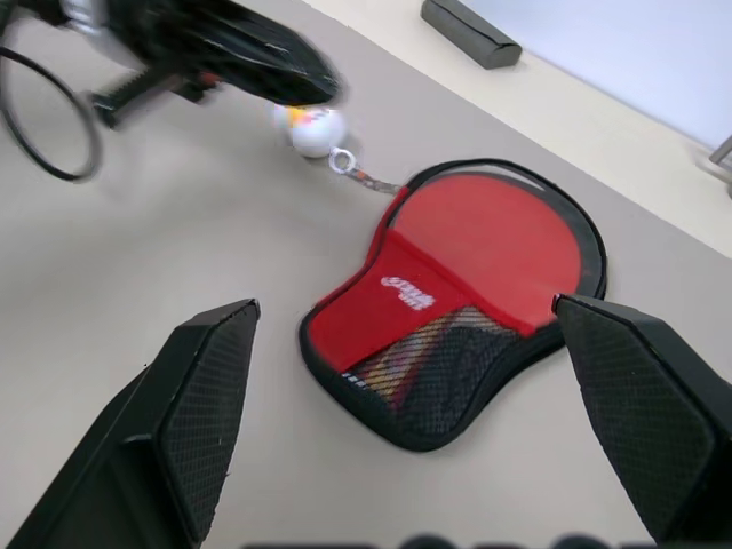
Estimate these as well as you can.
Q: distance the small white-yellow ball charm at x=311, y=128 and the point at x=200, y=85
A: 0.164 metres.
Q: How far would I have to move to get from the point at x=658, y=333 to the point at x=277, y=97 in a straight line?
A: 0.195 metres.
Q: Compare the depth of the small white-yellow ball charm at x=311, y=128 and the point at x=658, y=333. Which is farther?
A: The small white-yellow ball charm at x=311, y=128.
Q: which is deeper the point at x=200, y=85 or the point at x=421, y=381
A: The point at x=421, y=381.
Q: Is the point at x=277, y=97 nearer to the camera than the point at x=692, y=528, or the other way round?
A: The point at x=692, y=528.
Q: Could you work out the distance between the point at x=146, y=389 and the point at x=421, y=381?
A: 0.242 metres.
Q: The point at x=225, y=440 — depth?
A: 0.081 metres.
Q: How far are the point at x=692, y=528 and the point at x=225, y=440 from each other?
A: 0.073 metres.
